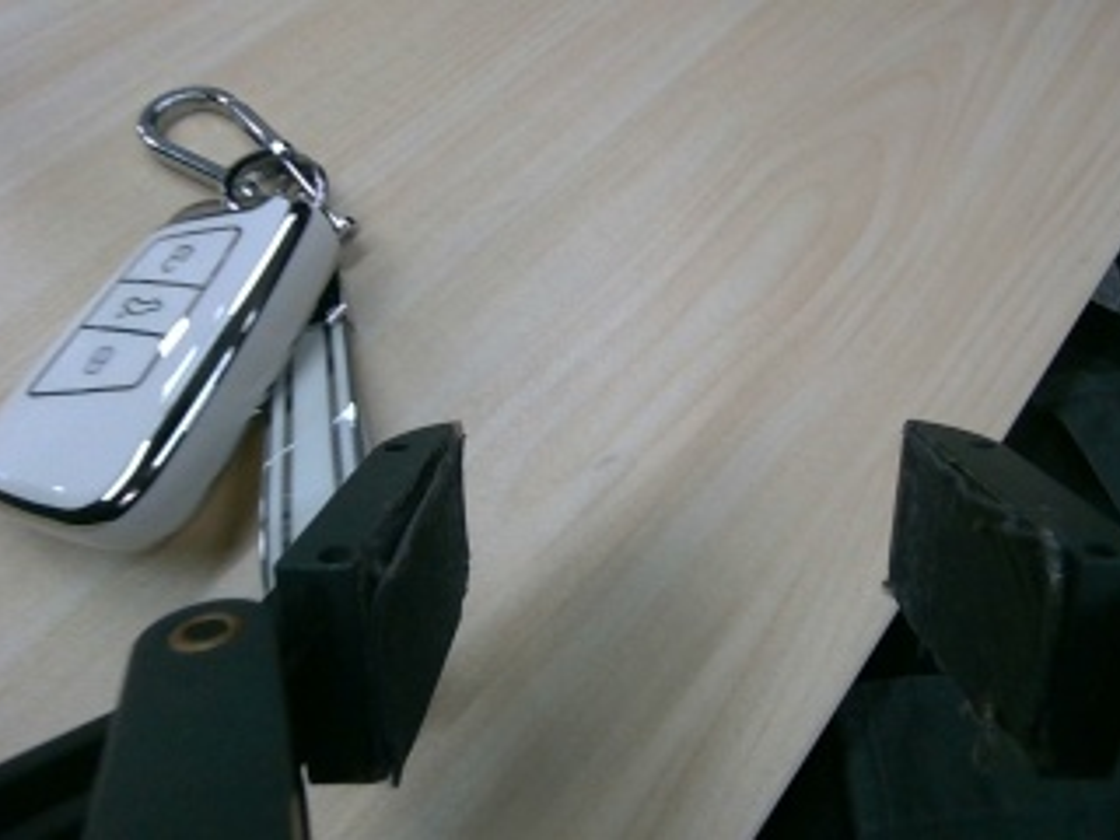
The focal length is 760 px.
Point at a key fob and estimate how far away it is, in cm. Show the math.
Pixel: (99, 453)
Opposite edges: (49, 530), (270, 198)
Size in pixels = √((270 - 49)² + (530 - 198)²) = 399 px
Actual size ≈ 6.5 cm
Depth = focal length · actual size / size in pixels = 760 · 6.5 / 399 = 12.4 cm
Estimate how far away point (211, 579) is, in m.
0.13
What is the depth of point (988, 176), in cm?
18.7
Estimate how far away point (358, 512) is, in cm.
7.7
